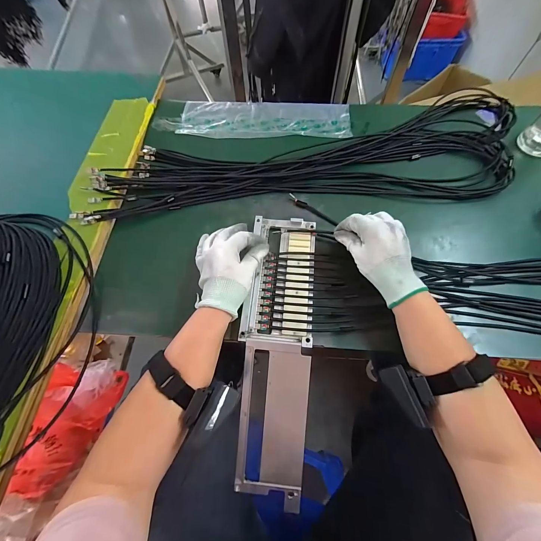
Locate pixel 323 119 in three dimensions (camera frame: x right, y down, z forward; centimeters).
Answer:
(10.8, -30.7, 55.2)

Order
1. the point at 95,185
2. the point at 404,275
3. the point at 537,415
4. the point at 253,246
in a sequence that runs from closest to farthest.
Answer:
the point at 404,275
the point at 253,246
the point at 95,185
the point at 537,415

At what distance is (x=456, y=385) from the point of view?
0.29m

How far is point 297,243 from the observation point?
1.422ft

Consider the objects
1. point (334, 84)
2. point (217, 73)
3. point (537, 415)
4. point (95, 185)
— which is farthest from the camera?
point (217, 73)

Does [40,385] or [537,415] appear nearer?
[40,385]

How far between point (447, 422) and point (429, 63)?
223.2 centimetres

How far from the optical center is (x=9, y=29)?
143.1 centimetres

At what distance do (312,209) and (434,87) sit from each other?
144.8cm

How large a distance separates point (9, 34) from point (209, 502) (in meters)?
2.31

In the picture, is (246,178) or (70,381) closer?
(246,178)

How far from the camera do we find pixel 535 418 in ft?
1.69

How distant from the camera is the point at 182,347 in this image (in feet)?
1.05

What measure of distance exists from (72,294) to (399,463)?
49.6 centimetres

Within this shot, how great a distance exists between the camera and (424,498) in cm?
30.8

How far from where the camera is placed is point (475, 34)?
5.575 ft

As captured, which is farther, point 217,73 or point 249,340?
point 217,73

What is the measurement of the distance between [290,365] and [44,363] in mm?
326

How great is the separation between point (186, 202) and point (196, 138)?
0.495 ft

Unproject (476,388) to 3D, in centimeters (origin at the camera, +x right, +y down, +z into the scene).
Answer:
(21.9, 12.5, 28.8)

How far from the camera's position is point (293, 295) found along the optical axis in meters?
0.40

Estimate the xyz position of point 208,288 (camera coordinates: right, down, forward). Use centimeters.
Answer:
(-8.2, 2.4, 35.8)

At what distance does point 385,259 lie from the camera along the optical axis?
0.34 m
